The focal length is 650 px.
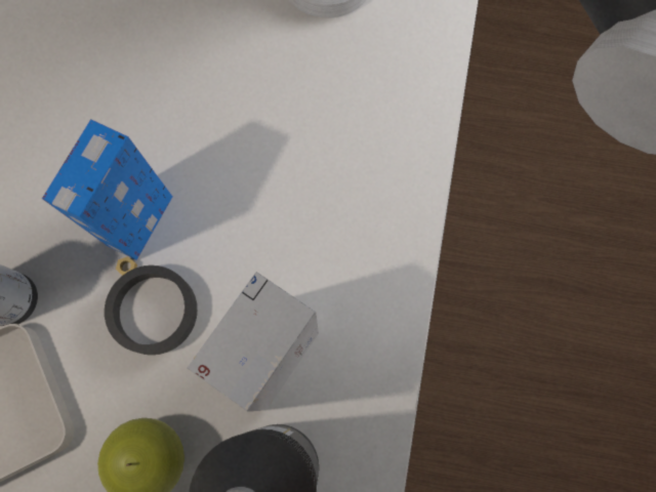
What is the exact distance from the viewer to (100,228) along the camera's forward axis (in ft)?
1.999

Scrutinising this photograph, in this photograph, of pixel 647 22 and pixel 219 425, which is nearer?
pixel 647 22

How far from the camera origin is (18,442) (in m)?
0.681

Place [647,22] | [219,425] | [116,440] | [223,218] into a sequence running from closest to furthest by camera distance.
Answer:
[647,22] < [116,440] < [219,425] < [223,218]

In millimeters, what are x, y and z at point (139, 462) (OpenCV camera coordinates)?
(-175, 202, 607)

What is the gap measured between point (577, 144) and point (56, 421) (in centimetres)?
141.8

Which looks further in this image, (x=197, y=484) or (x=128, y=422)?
(x=128, y=422)

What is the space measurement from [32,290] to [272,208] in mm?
276

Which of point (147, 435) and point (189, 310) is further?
point (189, 310)

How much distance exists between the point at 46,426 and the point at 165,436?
0.149 metres

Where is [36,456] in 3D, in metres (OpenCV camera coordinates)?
(-0.303, 0.219, 0.677)

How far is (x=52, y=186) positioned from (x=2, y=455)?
30.7 cm

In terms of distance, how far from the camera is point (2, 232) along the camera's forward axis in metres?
0.738

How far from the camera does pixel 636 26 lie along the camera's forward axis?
38.8 centimetres

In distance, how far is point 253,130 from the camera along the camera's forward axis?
2.518 ft

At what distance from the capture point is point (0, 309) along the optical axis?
65.3 centimetres

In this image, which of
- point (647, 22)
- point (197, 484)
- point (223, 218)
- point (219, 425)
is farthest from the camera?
point (223, 218)

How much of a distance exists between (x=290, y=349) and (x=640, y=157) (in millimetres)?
1423

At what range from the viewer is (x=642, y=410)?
1507 millimetres

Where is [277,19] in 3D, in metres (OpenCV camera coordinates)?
(-0.062, -0.278, 0.803)

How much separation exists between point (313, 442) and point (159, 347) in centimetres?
18.9

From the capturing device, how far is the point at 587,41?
1.735m

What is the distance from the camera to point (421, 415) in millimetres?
1505
